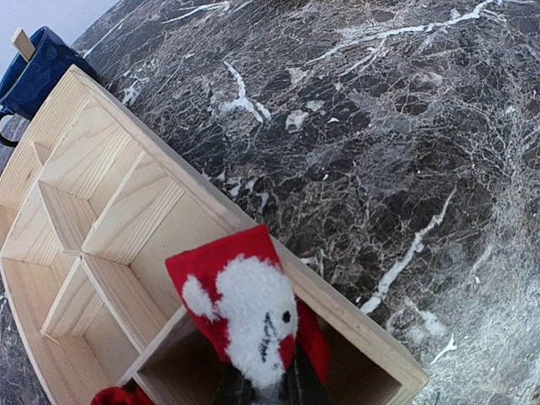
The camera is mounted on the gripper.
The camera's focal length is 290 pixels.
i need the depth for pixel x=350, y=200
Approximately 14.4 cm.
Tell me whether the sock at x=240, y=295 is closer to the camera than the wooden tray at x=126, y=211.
Yes.
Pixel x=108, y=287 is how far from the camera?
Approximately 13.7 cm.
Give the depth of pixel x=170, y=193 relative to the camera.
Approximately 16.6 cm.
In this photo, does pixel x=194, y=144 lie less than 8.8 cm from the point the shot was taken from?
No.
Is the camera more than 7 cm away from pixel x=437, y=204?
Yes.
